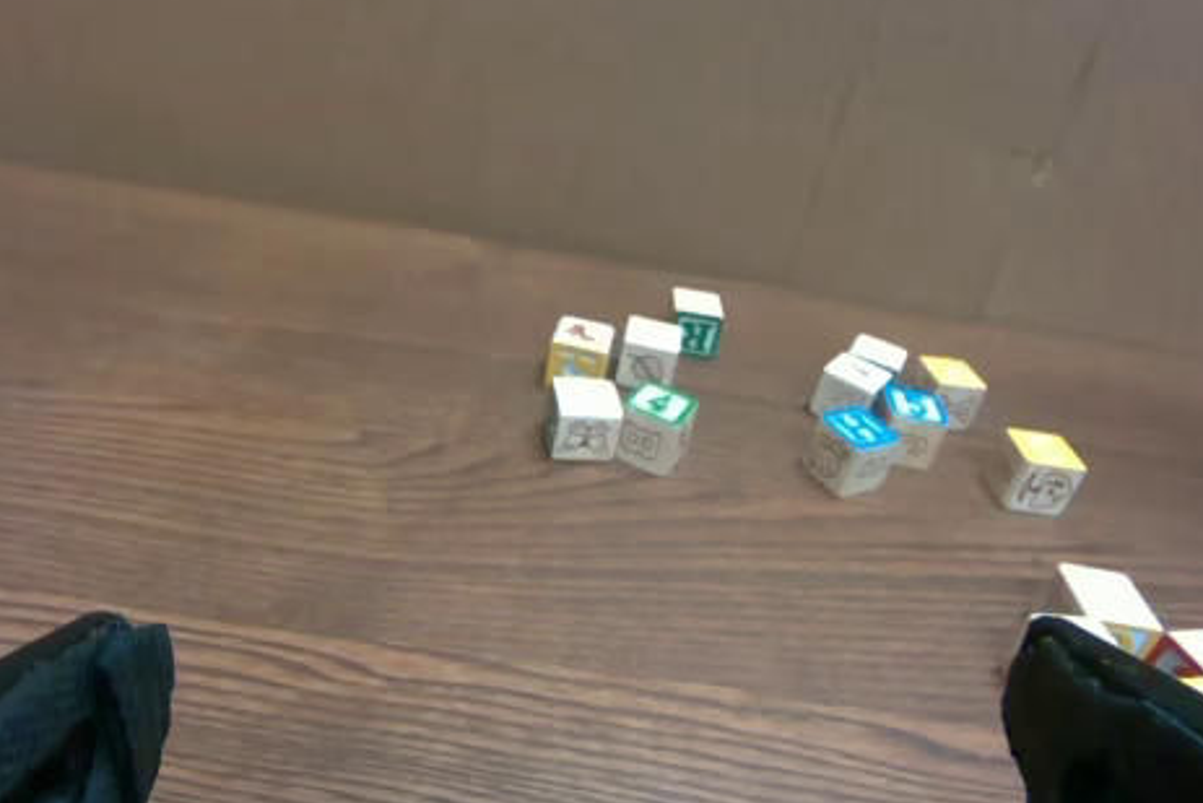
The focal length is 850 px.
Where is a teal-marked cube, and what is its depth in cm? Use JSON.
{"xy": [700, 315], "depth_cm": 49.9}
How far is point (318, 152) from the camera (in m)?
0.620
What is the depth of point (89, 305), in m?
0.458
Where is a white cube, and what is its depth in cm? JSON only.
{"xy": [585, 411], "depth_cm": 39.1}
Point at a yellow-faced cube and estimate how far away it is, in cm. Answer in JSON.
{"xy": [936, 375], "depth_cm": 47.6}
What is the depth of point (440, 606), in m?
0.314
